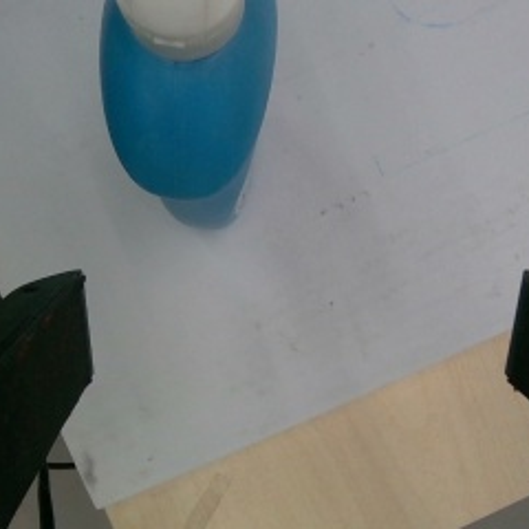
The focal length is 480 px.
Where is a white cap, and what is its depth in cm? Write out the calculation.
Location: (181, 23)
Opposite edges: (133, 30), (234, 30)
Size in the image = 234 − 133 = 101 px
Actual size ≈ 2.6 cm
Distance from the camera = focal length × actual size ÷ size in the image = 480 × 2.6 ÷ 101 = 12.4 cm
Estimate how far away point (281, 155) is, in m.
0.305
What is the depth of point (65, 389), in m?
0.083
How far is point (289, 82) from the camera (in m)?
0.306
